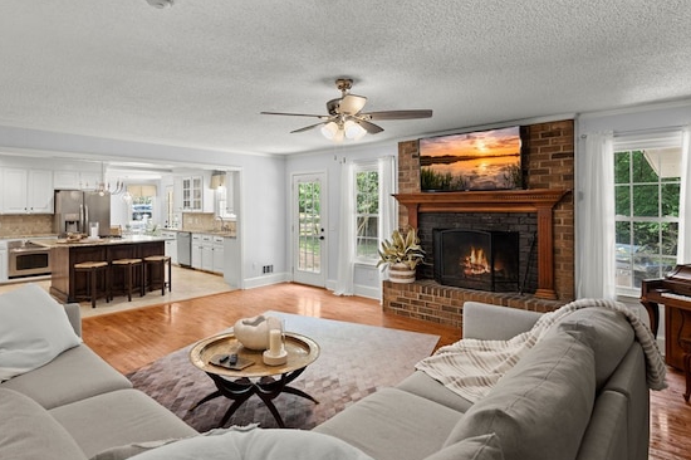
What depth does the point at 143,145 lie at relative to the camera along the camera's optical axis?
5.46m

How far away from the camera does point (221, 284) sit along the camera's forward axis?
722 cm

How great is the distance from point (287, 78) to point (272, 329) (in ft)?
6.15

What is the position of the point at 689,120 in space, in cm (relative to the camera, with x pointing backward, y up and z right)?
(-392, 104, 323)

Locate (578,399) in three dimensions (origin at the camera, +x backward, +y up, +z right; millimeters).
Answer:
(-1192, -484, 666)

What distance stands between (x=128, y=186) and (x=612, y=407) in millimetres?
11967

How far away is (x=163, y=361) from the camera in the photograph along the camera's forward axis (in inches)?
140

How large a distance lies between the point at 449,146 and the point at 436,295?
190 centimetres

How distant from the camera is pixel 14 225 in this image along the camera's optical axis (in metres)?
7.47

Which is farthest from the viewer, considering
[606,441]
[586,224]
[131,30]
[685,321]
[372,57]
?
[586,224]

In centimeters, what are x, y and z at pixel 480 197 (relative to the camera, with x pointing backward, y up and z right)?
(-494, 39, 163)

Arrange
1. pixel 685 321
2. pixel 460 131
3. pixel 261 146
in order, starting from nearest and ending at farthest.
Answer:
pixel 685 321, pixel 460 131, pixel 261 146

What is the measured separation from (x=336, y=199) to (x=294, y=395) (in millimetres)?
4160

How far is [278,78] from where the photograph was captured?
3.03 meters

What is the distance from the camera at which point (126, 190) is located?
10.7m

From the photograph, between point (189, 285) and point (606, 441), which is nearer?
point (606, 441)

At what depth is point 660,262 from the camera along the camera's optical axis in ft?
13.8

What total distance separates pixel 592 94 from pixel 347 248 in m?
3.79

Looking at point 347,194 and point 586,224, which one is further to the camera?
point 347,194

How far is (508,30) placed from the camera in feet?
7.66

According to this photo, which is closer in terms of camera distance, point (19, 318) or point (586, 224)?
point (19, 318)

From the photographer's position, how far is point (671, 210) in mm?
4126

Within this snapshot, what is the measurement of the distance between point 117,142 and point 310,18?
425 cm
